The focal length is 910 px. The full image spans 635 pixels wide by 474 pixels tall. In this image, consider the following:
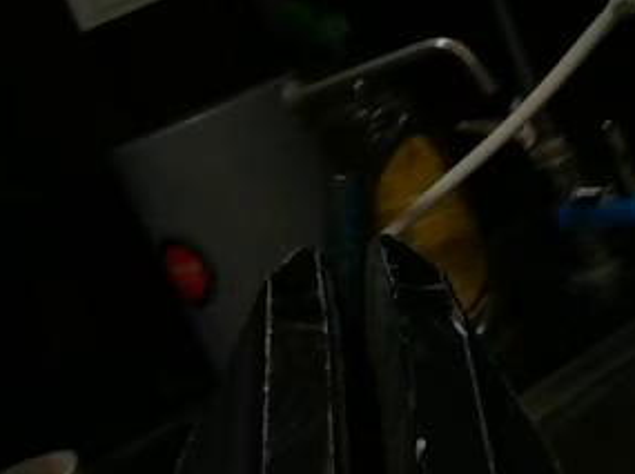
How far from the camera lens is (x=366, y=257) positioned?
3.92 inches

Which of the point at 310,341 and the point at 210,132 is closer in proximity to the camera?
the point at 310,341

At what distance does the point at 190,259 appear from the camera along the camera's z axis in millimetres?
526

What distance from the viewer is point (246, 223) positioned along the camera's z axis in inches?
20.33

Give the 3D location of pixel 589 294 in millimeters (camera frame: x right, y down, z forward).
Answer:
(202, 42, 692)

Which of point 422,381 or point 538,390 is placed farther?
point 538,390

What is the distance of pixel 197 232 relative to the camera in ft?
1.70

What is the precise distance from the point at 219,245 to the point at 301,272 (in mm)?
428

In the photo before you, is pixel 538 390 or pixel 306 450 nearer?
pixel 306 450

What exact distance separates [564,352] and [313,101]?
0.26 meters

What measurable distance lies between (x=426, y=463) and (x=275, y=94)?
0.46 metres

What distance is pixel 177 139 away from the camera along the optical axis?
1.665 feet

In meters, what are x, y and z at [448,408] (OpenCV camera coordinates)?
(0.011, 0.014, 0.075)

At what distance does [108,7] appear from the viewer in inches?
23.55

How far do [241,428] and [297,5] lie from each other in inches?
22.76

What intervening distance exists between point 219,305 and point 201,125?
0.10 meters

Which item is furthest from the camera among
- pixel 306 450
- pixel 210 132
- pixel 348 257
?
pixel 210 132

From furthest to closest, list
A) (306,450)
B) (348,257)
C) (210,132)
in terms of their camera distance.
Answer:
(210,132) > (348,257) > (306,450)

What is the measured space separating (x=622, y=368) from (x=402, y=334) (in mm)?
550

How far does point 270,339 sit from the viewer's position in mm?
83

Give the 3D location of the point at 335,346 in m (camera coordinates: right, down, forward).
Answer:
(0.001, 0.010, 0.082)

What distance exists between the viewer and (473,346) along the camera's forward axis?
0.271 feet

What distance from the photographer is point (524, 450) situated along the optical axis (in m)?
0.07
